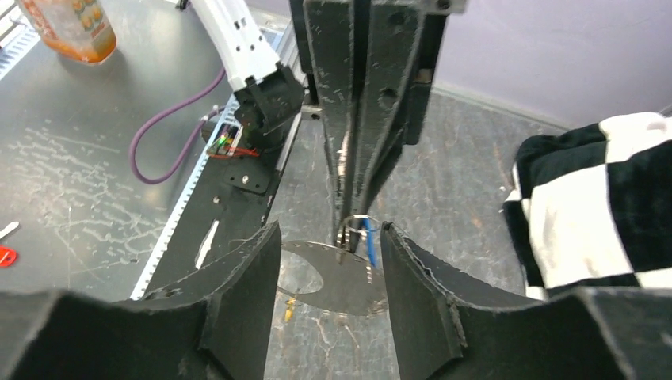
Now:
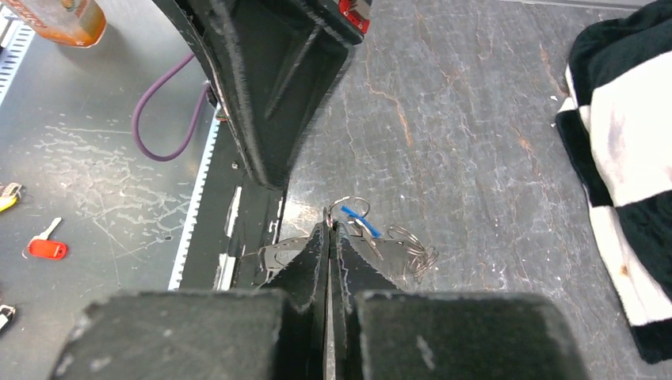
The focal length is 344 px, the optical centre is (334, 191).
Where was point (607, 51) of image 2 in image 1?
[545, 159]
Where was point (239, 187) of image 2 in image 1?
[217, 221]
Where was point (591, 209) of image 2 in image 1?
[527, 288]
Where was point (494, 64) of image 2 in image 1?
[457, 151]
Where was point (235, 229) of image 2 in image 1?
[205, 261]
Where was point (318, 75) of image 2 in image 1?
moved
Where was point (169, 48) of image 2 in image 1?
[173, 81]
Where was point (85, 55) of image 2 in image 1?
[87, 70]
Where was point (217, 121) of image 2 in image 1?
[206, 156]
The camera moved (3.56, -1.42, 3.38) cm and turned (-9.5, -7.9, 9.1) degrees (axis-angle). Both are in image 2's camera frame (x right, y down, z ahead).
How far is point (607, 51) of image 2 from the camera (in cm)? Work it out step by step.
Match in image 1: (545, 159)
Lens distortion: small
Without the rotation = (545, 159) rotated by (9.5, 7.9, -9.1) degrees = (613, 51)
Parallax in x = 613 - 607 = 6 px, too small to triangulate
Depth ~ 47.6 cm
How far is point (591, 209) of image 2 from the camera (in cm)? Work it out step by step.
Match in image 1: (527, 288)
Lens distortion: small
Without the rotation = (527, 288) rotated by (9.5, 7.9, -9.1) degrees = (598, 198)
Parallax in y = 198 - 209 = -11 px
Pixels from centre = 198 - 191 = 7 px
Depth = (focal length * move down - pixels from centre * move ahead) / parallax = (344 * (-1.42) - 7 * 3.38) / (-11) = (-488.48 - 23.66) / (-11) = -512.14 / (-11) = 46.6 cm
